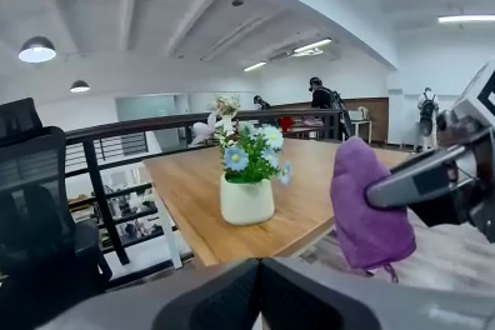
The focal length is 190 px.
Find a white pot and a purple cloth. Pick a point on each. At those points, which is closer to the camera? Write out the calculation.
White pot: at (244, 203), depth ~ 32.2 cm
Purple cloth: at (375, 238), depth ~ 17.1 cm
Compare the depths: 17.1 < 32.2
Answer: purple cloth
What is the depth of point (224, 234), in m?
0.305
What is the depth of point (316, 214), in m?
0.350
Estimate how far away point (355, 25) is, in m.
2.300
